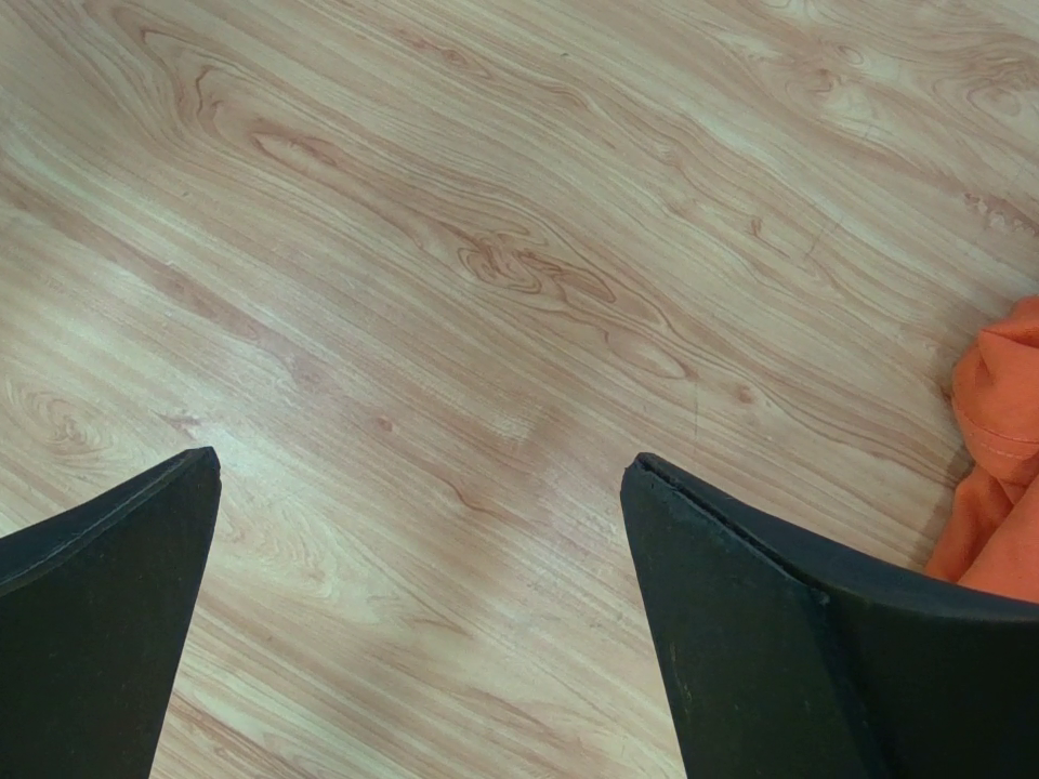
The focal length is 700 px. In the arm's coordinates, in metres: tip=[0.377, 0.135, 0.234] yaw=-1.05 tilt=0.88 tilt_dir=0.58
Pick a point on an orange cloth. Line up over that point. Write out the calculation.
Orange cloth: pixel (1027, 548)
Spot straight below the gripper: (457, 419)
Gap right in the picture ≈ 0.258 m
Gap up in the picture ≈ -0.058 m
Picture right, in the arm's axes = (cos(yaw), sin(yaw)) = (cos(-1.05), sin(-1.05)) = (0.498, -0.867)
Picture up, in the arm's axes = (-sin(yaw), cos(yaw)) = (0.867, 0.498)
Move = gap right × picture right + gap up × picture up = 0.258 × (0.498, -0.867) + (-0.058) × (0.867, 0.498) = (0.078, -0.253) m
New position = tip + move = (0.377, 0.135) + (0.078, -0.253) = (0.455, -0.118) m
Distance to move = √(0.078² + (-0.253)²) = 0.265 m
Lined up before the move (within 0.02 m)? 0.265 ≥ 0.02, so no
